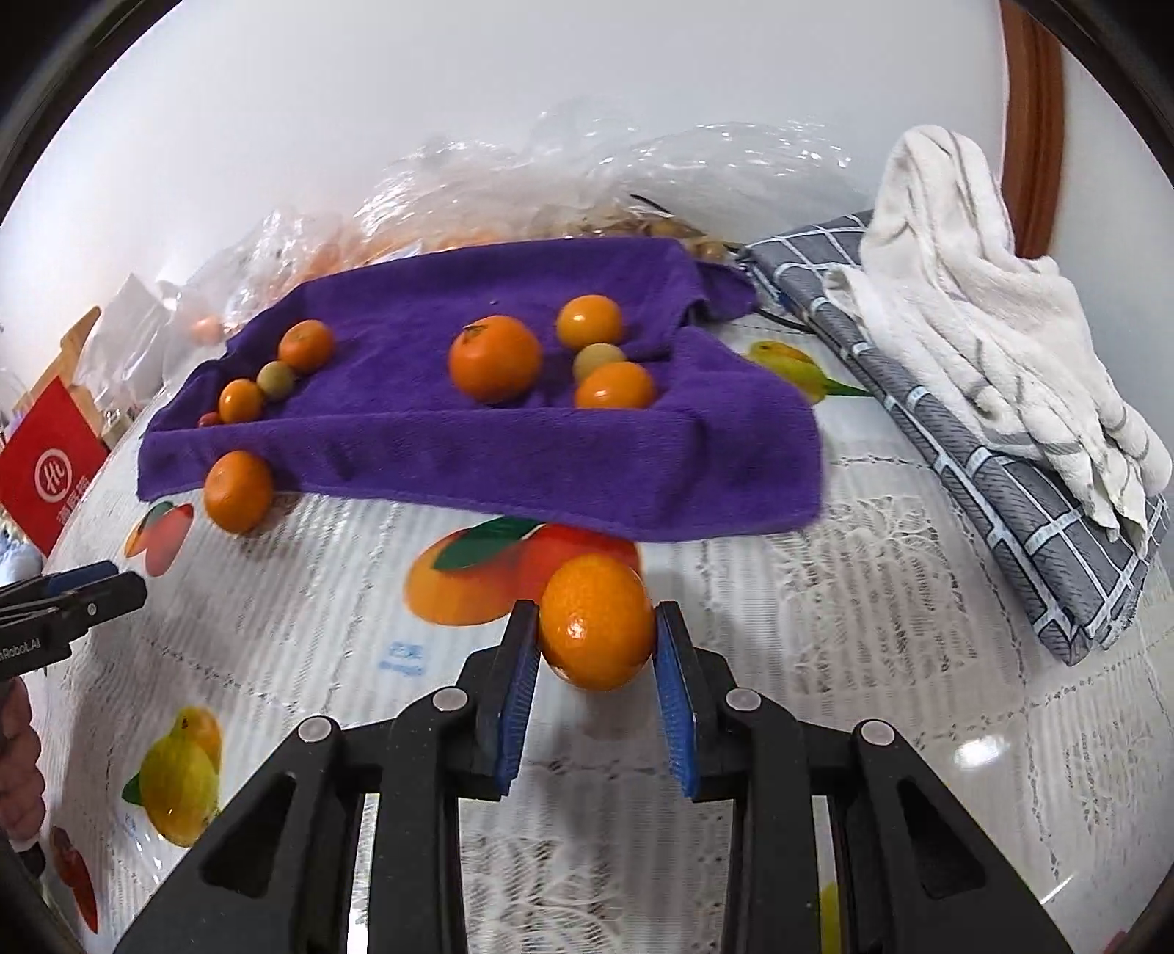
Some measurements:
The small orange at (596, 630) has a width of 1 inch.
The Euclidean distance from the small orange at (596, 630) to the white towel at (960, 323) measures 8 inches.
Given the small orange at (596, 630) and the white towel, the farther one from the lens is the white towel.
